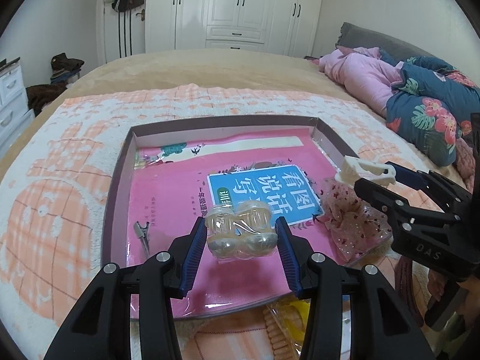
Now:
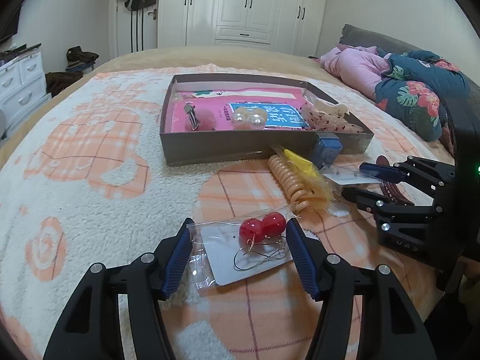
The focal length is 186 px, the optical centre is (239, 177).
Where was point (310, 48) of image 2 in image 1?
[306, 47]
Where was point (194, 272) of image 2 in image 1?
out of view
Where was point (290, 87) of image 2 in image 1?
[294, 127]
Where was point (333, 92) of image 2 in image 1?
[343, 116]
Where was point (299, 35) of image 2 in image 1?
[294, 33]
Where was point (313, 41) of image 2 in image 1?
[309, 40]
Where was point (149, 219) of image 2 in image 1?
out of view
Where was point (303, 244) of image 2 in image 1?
on the gripper
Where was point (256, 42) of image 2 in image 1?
[249, 42]
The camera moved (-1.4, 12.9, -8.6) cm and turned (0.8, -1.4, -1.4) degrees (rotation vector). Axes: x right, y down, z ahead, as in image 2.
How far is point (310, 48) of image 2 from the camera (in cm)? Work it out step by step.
Same point in image 1: (306, 47)
Lens distortion: too large to triangulate
Depth by eye ≈ 223.1 cm
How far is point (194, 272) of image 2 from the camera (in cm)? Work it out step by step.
Same point in image 1: out of view, so can't triangulate
Depth by eye ≈ 10.4 cm
